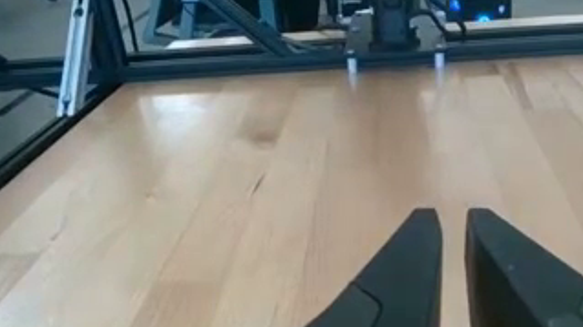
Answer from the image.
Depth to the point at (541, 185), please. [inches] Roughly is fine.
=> 17 inches.
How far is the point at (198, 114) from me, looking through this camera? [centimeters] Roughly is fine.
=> 65 centimeters.
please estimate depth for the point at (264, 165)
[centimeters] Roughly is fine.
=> 53 centimeters.
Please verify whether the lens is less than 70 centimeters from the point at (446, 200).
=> Yes.
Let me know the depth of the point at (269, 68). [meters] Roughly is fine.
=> 0.76 meters.
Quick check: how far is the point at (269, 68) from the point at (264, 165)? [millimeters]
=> 259 millimeters.
